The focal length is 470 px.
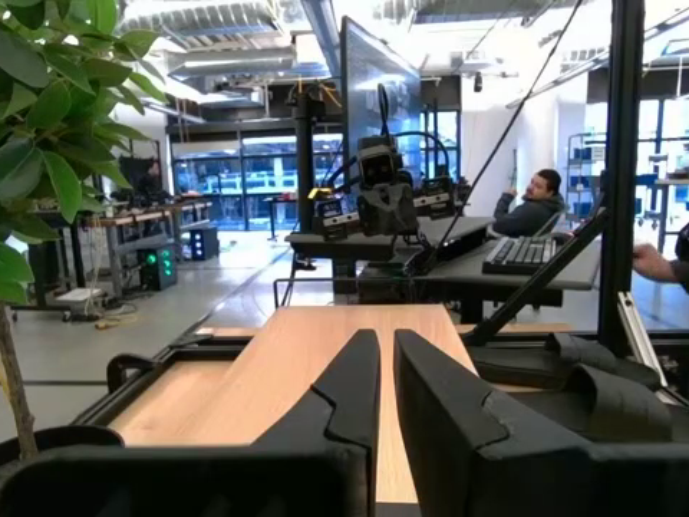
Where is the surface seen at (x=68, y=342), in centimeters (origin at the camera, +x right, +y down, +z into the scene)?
(-210.4, 63.9, 348.5)

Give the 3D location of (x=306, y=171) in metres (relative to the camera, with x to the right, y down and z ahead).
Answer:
(-0.112, -0.253, 1.362)

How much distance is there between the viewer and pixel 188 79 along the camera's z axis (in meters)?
5.637

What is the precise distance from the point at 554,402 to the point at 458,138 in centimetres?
503.7

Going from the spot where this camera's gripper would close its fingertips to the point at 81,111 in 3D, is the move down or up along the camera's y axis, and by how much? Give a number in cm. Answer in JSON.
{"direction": "up", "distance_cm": 10.5}

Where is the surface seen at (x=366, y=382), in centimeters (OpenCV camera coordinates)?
(0.4, 2.1, 7.7)

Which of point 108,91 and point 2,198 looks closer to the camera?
point 2,198

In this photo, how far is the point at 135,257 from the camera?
5128 millimetres

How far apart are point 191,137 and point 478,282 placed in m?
5.365

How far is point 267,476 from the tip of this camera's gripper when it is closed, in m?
0.076

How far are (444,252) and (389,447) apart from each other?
1.041 m

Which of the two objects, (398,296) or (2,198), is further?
(398,296)

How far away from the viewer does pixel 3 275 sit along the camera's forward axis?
9.79 inches

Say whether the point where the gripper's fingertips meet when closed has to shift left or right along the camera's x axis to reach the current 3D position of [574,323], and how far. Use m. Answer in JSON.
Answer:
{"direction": "right", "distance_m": 0.452}

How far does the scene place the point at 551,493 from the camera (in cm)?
4.1

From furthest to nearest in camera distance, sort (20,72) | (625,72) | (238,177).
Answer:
(238,177)
(625,72)
(20,72)

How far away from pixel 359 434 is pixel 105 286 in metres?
5.318

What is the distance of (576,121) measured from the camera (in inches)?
188.14

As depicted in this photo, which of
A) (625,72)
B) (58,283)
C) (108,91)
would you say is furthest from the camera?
(58,283)

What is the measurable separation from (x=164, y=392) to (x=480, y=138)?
515.6 centimetres

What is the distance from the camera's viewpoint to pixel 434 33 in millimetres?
5001

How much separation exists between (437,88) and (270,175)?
2.186 m

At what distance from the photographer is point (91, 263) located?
4.762 metres

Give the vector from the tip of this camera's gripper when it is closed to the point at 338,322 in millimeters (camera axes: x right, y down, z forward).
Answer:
(-16, 46, 376)

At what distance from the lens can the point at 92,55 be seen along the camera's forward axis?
26.5cm

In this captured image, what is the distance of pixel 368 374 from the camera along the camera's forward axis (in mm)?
81

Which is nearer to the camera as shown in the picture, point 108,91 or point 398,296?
point 108,91
